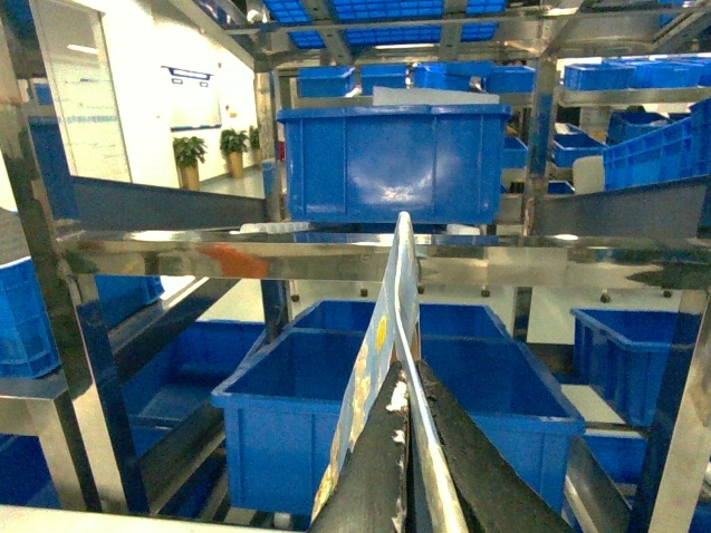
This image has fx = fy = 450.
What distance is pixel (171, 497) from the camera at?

Depth: 69 centimeters.

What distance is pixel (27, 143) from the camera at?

Depth: 43 centimeters.

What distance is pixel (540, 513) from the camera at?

Depth: 6 centimeters.

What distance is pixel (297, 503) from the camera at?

Depth: 60 centimeters.

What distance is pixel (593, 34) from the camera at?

Depth: 88 centimeters.

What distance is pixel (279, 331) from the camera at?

Depth: 127 centimeters.

